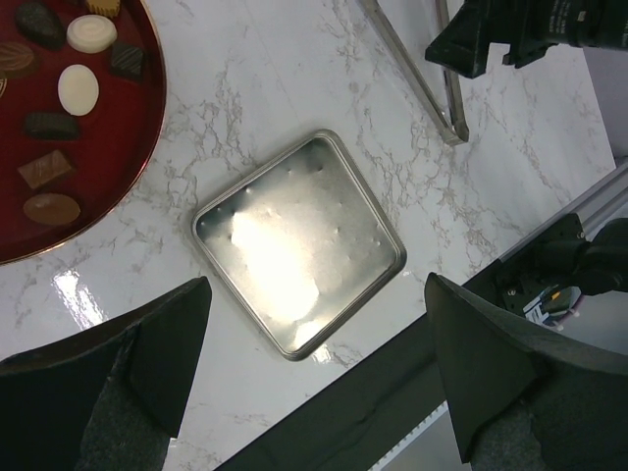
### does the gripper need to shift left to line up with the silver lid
yes

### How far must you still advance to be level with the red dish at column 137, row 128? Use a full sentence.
Along where the gripper points, the separation between its tips and the red dish is 8.2 inches.

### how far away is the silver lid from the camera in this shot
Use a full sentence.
The range from the camera to the silver lid is 15.9 inches.

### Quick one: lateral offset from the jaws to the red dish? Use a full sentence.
The left/right displacement of the red dish relative to the tool tip is 6.2 inches left.

